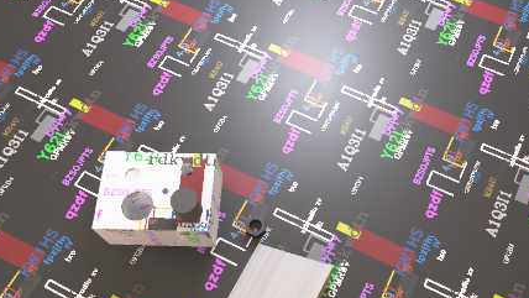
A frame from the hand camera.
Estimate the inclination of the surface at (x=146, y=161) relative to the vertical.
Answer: About 90 degrees.
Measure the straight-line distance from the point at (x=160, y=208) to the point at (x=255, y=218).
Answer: About 9 centimeters.
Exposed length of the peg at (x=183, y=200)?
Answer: About 3 centimeters.
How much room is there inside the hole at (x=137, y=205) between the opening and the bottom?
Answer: About 3 centimeters.
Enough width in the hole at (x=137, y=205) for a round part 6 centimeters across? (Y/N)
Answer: N.
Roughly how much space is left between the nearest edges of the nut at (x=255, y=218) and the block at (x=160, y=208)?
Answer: About 3 centimeters.
